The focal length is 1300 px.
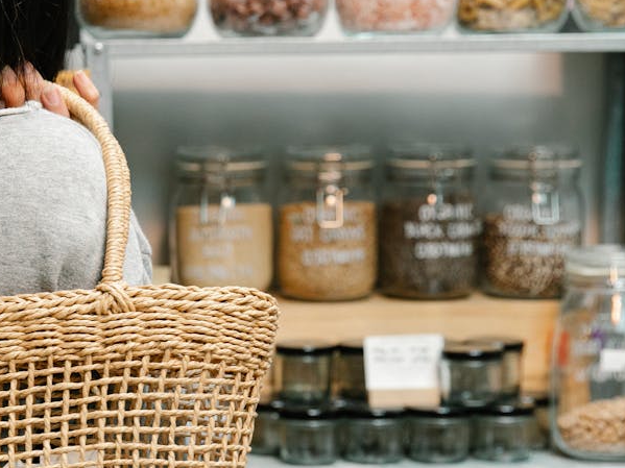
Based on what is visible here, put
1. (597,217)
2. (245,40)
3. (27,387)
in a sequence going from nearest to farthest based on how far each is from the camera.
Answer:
1. (27,387)
2. (245,40)
3. (597,217)

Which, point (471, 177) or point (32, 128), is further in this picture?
point (471, 177)

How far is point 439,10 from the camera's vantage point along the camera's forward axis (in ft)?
5.00

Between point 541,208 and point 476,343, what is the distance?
7.5 inches

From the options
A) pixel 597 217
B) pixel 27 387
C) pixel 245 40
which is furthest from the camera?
pixel 597 217

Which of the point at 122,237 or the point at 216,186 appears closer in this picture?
the point at 122,237

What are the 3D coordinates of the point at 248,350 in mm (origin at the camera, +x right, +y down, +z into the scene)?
(-40, 73, 808)

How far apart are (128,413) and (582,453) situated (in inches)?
37.9

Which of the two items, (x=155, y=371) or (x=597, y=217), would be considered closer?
(x=155, y=371)

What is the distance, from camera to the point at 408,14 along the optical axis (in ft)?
4.98

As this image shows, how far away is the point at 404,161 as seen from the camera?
1.67 metres

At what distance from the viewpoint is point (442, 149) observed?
5.52 ft

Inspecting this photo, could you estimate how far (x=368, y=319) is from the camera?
5.41ft

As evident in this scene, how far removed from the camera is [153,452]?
30.6 inches

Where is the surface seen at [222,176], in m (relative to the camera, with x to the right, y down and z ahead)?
(-0.11, -0.07, 1.62)

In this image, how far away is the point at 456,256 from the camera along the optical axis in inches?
65.4

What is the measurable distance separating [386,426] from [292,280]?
22cm

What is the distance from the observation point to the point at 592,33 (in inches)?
62.2

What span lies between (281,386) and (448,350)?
8.3 inches

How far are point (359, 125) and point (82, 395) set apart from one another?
1139 millimetres

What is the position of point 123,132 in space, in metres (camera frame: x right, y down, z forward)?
(-0.26, -0.14, 1.80)

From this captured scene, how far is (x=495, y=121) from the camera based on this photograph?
1873 mm

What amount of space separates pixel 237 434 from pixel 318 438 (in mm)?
779
